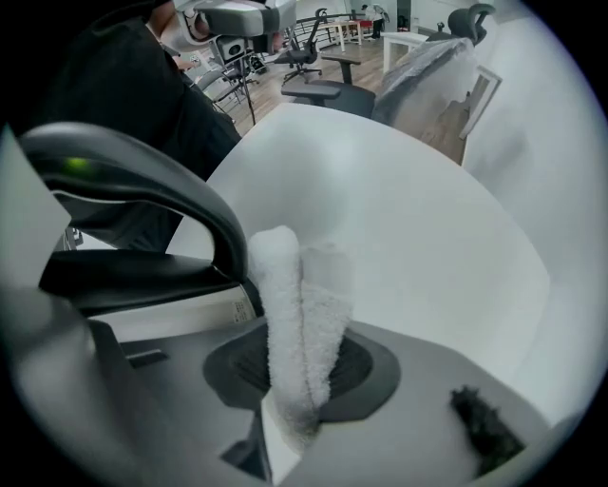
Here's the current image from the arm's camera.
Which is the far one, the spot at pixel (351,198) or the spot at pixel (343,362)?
the spot at pixel (351,198)
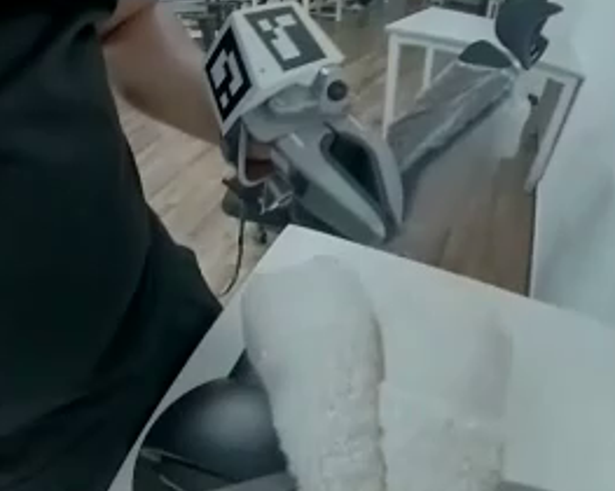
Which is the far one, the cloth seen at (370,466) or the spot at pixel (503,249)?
the spot at pixel (503,249)
